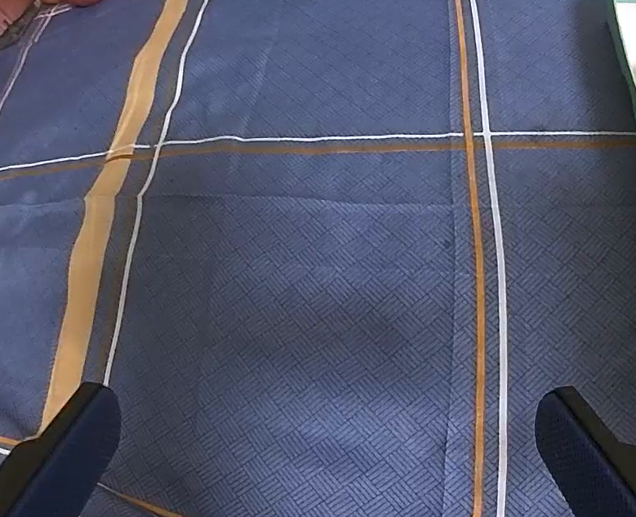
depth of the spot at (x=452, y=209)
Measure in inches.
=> 9.2in.
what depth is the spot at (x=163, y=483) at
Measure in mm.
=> 220mm.
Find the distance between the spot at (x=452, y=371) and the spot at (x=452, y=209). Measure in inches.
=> 3.1in.
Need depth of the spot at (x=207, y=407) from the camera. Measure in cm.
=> 23.0cm.
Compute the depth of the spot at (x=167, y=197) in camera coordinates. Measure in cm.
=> 28.9cm.
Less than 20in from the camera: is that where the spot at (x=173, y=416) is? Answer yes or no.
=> Yes.
